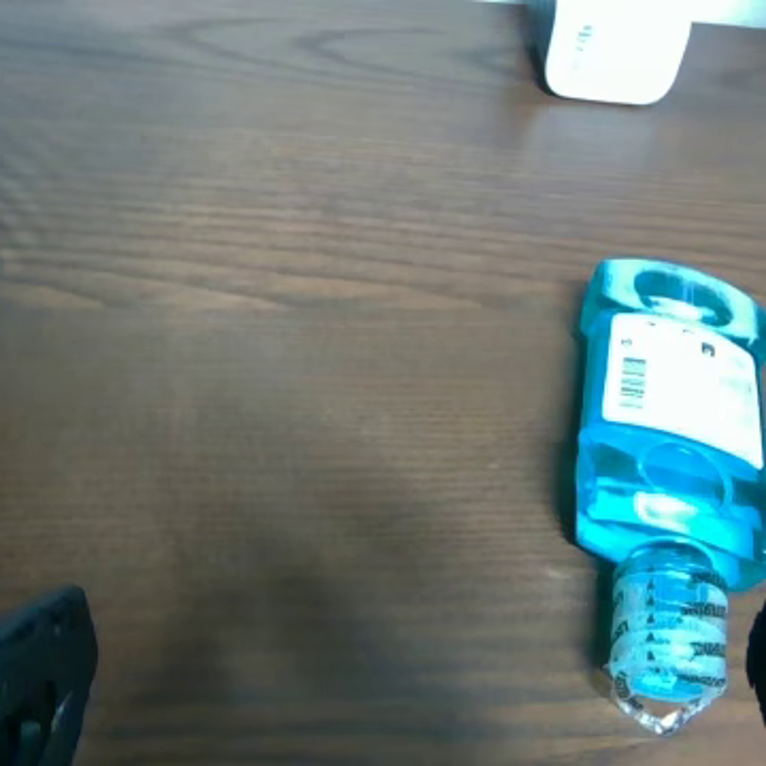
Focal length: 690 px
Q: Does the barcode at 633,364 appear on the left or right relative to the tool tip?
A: right
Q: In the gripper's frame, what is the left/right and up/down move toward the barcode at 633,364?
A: 7.9 cm right, 3.2 cm down
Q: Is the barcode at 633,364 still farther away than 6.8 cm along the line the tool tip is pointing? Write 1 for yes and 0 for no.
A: 1
